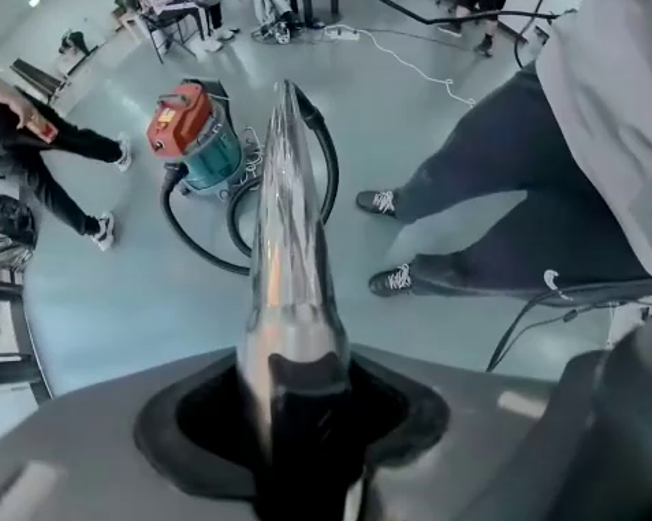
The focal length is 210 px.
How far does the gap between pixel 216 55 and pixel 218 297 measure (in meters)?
1.996

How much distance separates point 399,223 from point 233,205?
0.762 meters

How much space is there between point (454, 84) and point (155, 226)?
86.00 inches

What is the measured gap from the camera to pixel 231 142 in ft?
2.298

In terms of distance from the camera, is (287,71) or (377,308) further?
(287,71)

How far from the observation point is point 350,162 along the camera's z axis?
3.115ft

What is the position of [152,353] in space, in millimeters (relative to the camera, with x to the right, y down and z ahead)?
(-825, 486, 764)

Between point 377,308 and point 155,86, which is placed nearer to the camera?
point 377,308

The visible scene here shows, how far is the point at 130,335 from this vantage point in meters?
0.768

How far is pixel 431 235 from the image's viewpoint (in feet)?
3.028

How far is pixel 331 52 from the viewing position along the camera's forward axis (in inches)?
43.73

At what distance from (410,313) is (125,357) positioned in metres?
1.439

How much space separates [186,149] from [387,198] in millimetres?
831

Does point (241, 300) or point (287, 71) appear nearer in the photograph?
point (241, 300)

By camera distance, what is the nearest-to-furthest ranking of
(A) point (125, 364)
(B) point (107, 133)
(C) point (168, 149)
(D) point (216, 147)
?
(C) point (168, 149), (D) point (216, 147), (A) point (125, 364), (B) point (107, 133)

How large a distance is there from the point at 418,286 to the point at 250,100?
4.515 feet

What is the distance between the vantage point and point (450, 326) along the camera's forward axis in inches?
34.38

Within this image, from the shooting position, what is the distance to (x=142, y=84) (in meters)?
1.081

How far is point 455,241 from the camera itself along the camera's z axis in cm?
92.9

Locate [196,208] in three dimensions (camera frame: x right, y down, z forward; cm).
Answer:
(-64.1, -25.4, 87.9)

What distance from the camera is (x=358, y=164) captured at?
949 millimetres

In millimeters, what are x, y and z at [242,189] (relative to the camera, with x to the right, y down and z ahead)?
(-386, -335, 882)

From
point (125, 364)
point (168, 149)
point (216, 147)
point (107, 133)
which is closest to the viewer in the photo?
point (168, 149)
